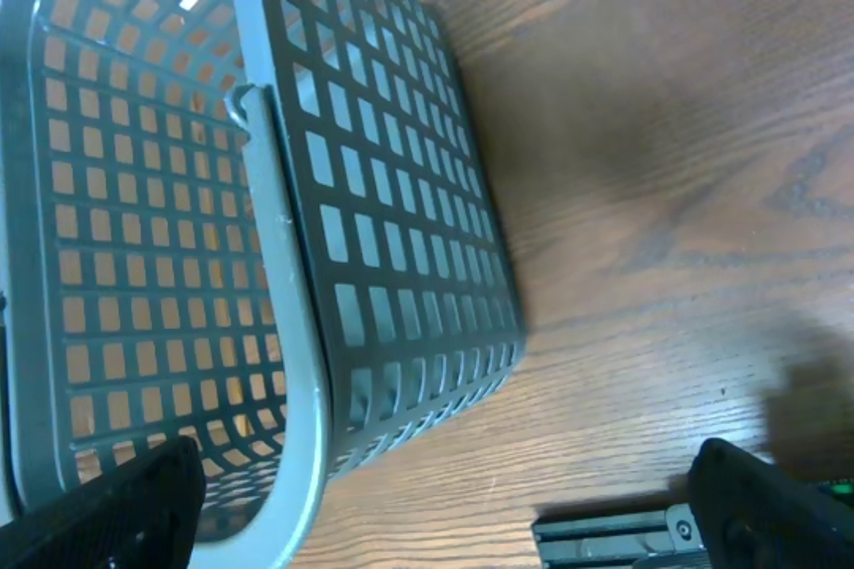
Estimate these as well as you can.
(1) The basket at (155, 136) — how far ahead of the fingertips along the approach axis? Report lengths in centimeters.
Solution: 33.4 cm
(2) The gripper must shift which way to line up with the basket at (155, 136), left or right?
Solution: Left
